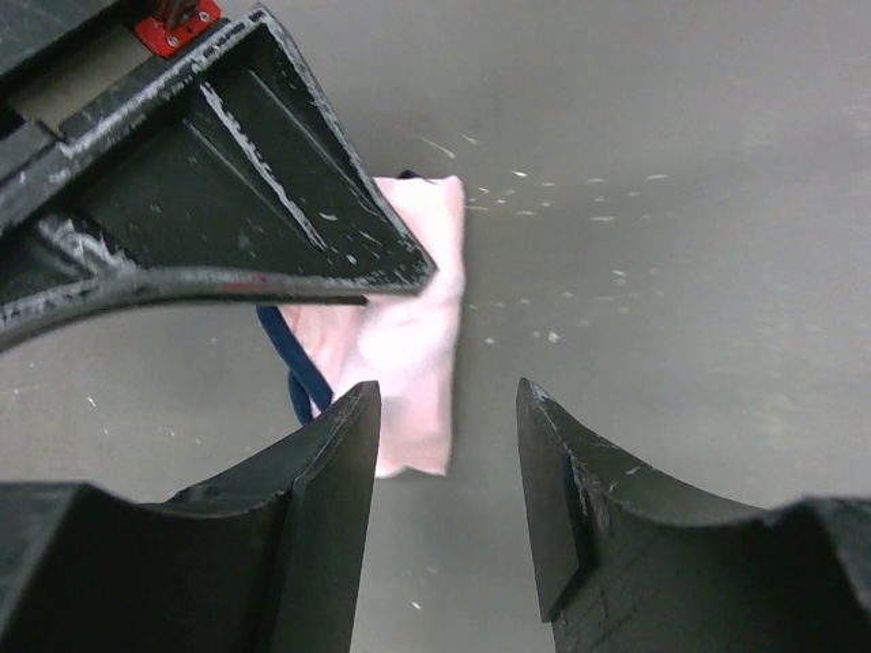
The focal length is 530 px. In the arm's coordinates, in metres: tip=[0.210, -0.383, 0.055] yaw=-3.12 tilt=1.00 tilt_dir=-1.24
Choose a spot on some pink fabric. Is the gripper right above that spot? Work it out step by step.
Pink fabric: pixel (398, 340)
Where the gripper would land: (495, 388)
Offset right in the image ≈ -0.026 m
Offset up in the image ≈ 0.017 m
Image right, in the arm's axes = (cos(yaw), sin(yaw)) = (cos(-3.12), sin(-3.12)) = (-1.000, -0.022)
Image up, in the arm's axes = (-sin(yaw), cos(yaw)) = (0.022, -1.000)
Move = offset right × image right + offset up × image up = -0.026 × (-1.000, -0.022) + 0.017 × (0.022, -1.000) = (0.026, -0.016) m
New position = tip + move = (0.210, -0.383) + (0.026, -0.016) = (0.236, -0.399) m
Length of the move = √(0.026² + (-0.016)²) = 0.031 m
Lined up (within 0.02 m)? 0.031 ≥ 0.02, so no
